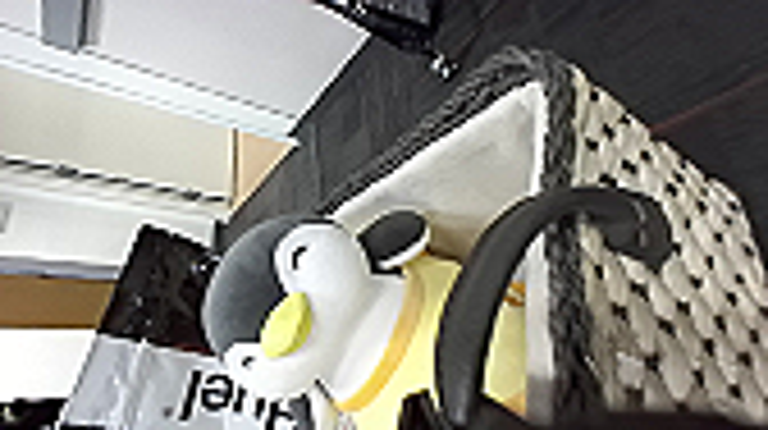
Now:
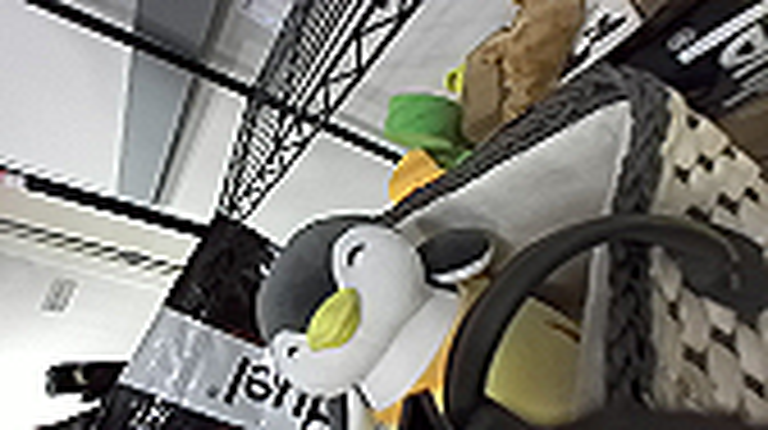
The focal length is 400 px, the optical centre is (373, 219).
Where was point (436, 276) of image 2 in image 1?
[381, 264]
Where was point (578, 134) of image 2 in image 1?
[495, 115]
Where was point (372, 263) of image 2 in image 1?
[317, 263]
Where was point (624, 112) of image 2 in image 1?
[536, 92]
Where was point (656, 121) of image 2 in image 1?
[565, 98]
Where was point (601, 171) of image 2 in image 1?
[521, 147]
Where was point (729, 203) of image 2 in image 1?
[630, 166]
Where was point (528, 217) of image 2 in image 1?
[459, 194]
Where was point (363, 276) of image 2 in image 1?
[310, 278]
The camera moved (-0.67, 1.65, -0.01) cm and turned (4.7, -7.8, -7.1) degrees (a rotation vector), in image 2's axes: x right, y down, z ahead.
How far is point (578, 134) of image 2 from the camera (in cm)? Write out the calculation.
In image 1: (495, 115)
Lens distortion: small
With the camera's turn undone = (495, 115) rotated by (-4.7, 7.8, 7.1) degrees = (565, 164)
Shift in y = 164 - 134 = 30 px
Pixels from centre = 164 - 219 = -55 px
Depth = (focal length × move down - pixels from centre × move ahead) / shift = (400 × 1.65 - (-55) × (-0.01)) / 30 = (660 - 0.55) / 30 = 659.45 / 30 = 22.0 cm
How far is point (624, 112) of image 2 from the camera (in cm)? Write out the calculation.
In image 1: (536, 92)
Lens distortion: small
With the camera's turn undone = (536, 92) rotated by (-4.7, 7.8, 7.1) degrees = (613, 145)
Shift in y = 145 - 112 = 33 px
Pixels from centre = 145 - 219 = -74 px
Depth = (focal length × move down - pixels from centre × move ahead) / shift = (400 × 1.65 - (-74) × (-0.01)) / 33 = (660 - 0.74) / 33 = 659.26 / 33 = 20.0 cm
